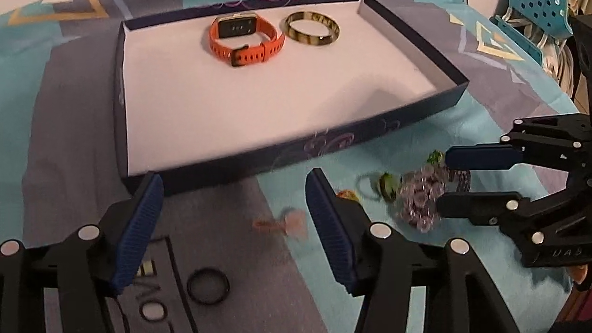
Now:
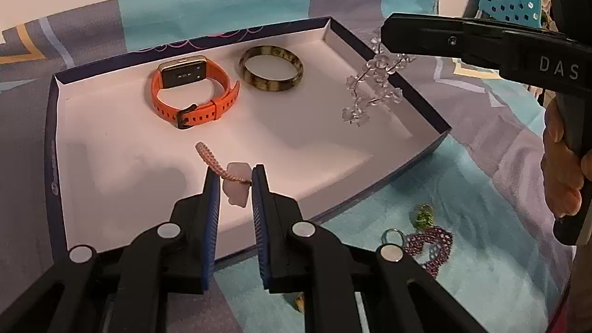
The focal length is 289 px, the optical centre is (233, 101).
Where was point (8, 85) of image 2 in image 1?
[71, 37]
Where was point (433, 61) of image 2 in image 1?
[458, 37]
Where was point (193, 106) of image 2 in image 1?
[246, 46]
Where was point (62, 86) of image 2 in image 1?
[128, 32]
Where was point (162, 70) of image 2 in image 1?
[219, 22]
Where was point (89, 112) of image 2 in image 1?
[152, 54]
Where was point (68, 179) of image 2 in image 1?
[131, 101]
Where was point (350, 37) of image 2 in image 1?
[382, 9]
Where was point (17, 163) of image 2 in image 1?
[81, 91]
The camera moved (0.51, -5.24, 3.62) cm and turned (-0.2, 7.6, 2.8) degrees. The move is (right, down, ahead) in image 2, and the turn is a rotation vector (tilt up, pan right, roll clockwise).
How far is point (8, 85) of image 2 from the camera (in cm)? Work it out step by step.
In image 1: (71, 37)
Lens distortion: too large to triangulate
Estimated depth: about 26.3 cm
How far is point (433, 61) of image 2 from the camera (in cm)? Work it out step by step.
In image 1: (458, 37)
Lens distortion: too large to triangulate
Estimated depth: about 31.8 cm
